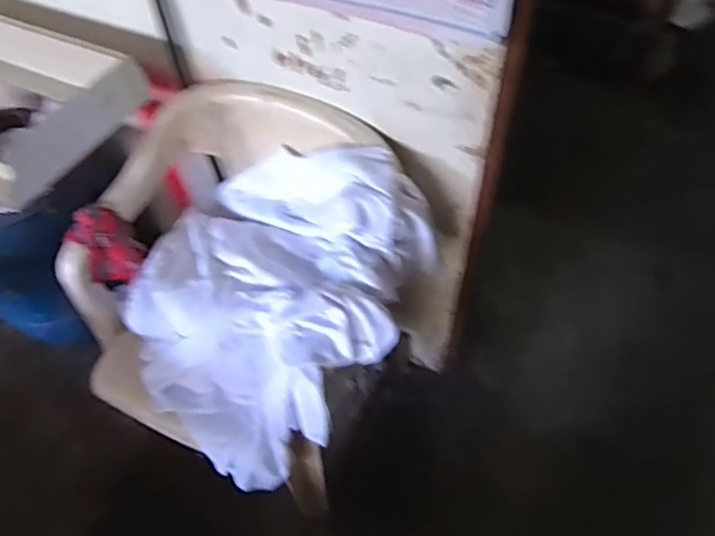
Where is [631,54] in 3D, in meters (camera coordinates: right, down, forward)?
(0.850, -0.665, 1.823)

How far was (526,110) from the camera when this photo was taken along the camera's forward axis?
207.7 cm

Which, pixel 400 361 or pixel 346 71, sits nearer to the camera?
pixel 346 71

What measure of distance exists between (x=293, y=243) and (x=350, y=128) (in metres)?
0.23

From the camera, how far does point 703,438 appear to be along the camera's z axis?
66.36 inches

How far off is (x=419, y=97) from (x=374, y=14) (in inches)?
5.87

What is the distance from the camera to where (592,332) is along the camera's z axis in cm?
200.3

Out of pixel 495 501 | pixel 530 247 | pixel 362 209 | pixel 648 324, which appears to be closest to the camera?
pixel 362 209

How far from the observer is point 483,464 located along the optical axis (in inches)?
47.11

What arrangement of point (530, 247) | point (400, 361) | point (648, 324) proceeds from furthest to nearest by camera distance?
point (530, 247)
point (648, 324)
point (400, 361)

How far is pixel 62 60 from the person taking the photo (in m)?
1.14

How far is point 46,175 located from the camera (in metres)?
1.08

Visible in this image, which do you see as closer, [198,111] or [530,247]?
[198,111]

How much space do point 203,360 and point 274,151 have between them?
410mm

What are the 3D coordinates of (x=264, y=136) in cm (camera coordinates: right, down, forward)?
(-17.7, -25.0, 111.3)

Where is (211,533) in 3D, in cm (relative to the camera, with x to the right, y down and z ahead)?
(-32.6, 59.5, 131.1)

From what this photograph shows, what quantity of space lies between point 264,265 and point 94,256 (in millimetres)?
307

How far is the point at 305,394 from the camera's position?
909mm

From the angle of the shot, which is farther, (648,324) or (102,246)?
(648,324)

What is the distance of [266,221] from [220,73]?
0.944 feet

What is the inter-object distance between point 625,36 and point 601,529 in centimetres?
147.1

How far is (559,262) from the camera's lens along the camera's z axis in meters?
2.10

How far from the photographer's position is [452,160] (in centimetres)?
101.5
